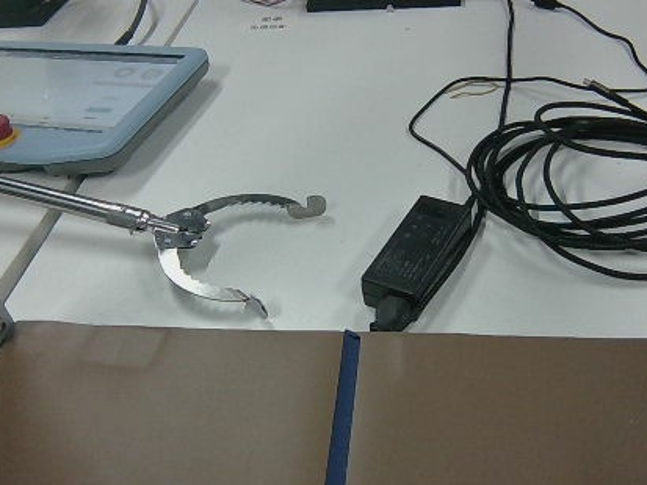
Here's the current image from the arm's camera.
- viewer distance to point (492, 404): 38 cm.
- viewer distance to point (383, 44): 86 cm.
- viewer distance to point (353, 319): 54 cm.
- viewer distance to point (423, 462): 36 cm.
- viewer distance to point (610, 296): 52 cm.
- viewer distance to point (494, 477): 35 cm.
